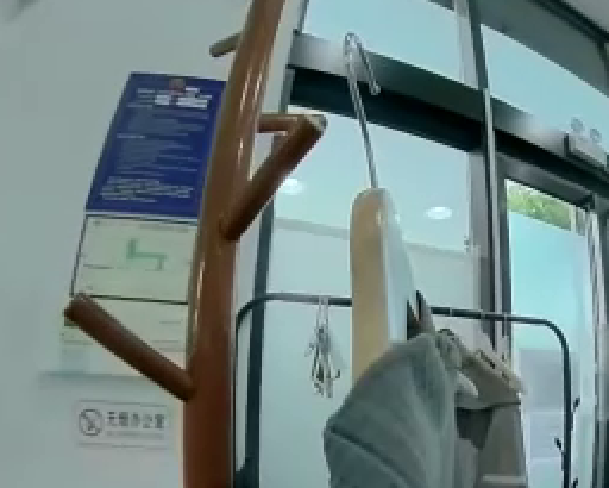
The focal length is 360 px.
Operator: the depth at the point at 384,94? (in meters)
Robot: ~1.56 metres
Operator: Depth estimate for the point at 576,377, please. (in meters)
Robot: ~1.33 metres
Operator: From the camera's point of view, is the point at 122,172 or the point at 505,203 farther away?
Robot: The point at 505,203
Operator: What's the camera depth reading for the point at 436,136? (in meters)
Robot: ~1.64 metres
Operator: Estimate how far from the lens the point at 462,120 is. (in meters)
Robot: ~1.60 metres
